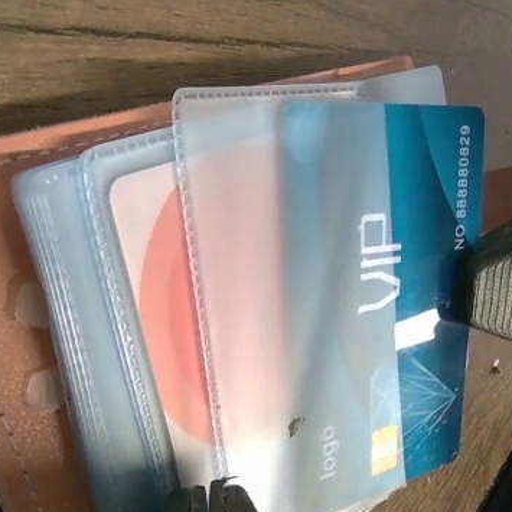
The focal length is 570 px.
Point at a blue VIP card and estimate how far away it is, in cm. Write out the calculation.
Pixel: (380, 176)
Edges: (380, 104), (380, 495)
Apparent size = 495 − 104 = 391 px
Physical size ≈ 8.2 cm
Depth = focal length × physical size ÷ apparent size = 570 × 8.2 ÷ 391 = 12.0 cm
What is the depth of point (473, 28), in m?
0.230
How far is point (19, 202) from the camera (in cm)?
7.2
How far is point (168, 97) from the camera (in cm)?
10.4
